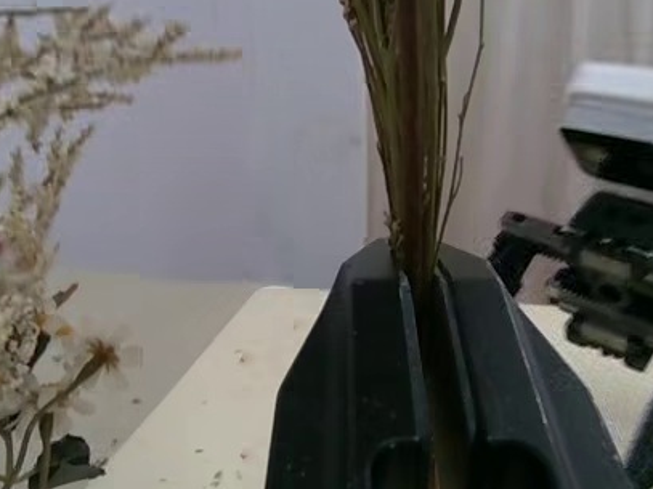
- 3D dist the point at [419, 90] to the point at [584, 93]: 15.1 centimetres
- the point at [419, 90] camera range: 7.5 centimetres
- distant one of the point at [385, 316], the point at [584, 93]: the point at [584, 93]
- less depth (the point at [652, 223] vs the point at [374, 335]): the point at [374, 335]
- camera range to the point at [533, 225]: 24.4 centimetres
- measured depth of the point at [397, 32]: 7.4 centimetres
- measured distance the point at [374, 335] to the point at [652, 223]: 17.1 centimetres
